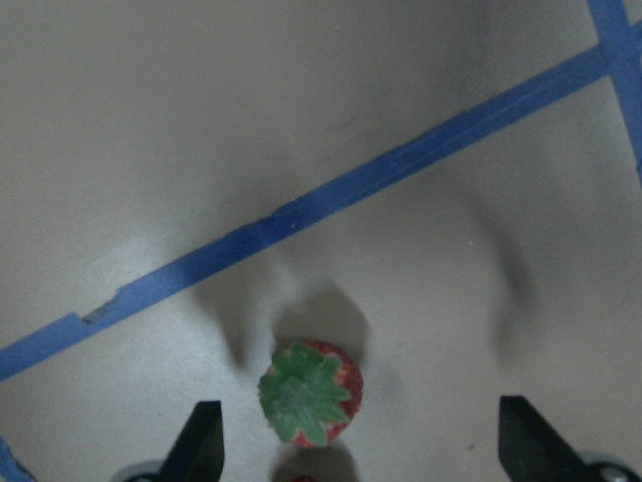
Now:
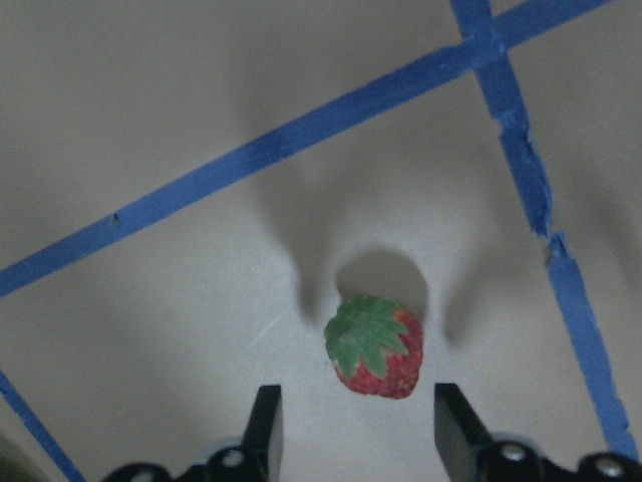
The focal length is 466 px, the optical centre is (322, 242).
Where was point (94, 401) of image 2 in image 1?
out of view
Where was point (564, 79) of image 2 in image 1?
[28, 413]
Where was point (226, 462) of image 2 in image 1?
on the gripper
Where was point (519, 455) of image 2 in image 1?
on the gripper
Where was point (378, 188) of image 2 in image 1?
out of view
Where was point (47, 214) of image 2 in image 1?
out of view
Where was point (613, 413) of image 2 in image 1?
out of view
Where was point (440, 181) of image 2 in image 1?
out of view
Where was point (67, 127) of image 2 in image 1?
out of view
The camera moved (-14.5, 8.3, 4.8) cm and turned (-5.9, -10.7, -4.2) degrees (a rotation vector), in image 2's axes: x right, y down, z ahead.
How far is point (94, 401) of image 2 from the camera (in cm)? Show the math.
Same point in image 1: out of view, so can't triangulate
Estimated depth ~ 20.7 cm
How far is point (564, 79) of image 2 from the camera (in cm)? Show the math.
Same point in image 1: (28, 413)
Lens distortion: small
Corrected for the turn = (28, 413) rotated by (5.9, 10.7, 4.2) degrees = (136, 331)
Parallax in x = 136 - 564 = -428 px
Pixels from centre = 136 - 322 = -186 px
Depth = (focal length * move right - pixels from centre * move ahead) / parallax = (466 * (-14.5) - (-186) * 4.8) / (-428) = (-6757 - (-892.8)) / (-428) = -5864.2 / (-428) = 13.7 cm
